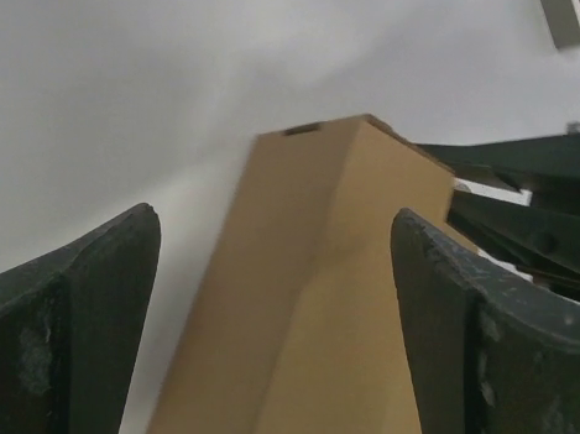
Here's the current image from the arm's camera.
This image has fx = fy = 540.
<question>How far must the fingertips go to be at the box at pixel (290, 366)?
A. 89 mm B. 35 mm C. 22 mm D. 56 mm</question>
<answer>D</answer>
